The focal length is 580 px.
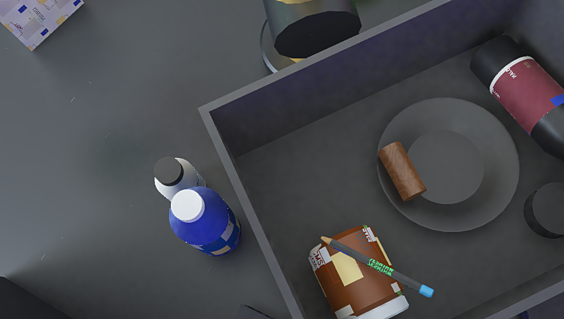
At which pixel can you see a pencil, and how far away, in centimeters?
[378, 266], 59.2 centimeters

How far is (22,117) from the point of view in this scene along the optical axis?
0.774 metres

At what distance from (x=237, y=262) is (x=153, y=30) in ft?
1.106

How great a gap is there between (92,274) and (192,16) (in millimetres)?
363

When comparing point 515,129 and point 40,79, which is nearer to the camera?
point 515,129

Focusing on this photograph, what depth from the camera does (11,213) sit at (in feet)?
2.420

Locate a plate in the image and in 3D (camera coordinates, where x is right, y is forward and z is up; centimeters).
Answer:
[453, 163], at (20.8, 70.7, -0.5)

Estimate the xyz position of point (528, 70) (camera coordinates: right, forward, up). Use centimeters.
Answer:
(27.9, 66.0, 10.1)

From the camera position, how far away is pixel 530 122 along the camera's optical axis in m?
0.648

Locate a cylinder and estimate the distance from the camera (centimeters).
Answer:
[402, 171], 66.5 centimeters

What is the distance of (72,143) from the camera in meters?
0.758

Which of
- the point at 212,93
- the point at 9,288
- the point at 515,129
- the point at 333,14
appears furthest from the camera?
the point at 212,93

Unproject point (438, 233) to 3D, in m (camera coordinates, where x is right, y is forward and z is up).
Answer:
(0.185, 0.689, -0.088)

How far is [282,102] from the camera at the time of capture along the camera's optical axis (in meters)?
0.634

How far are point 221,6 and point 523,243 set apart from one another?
49.1 cm

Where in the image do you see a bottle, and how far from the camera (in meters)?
(205, 220), 0.576 meters

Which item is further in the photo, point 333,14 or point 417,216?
point 417,216

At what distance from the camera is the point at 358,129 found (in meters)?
0.732

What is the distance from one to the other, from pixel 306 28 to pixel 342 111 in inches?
6.39

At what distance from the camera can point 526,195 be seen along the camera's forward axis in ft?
2.275

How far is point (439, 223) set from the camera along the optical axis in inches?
26.54
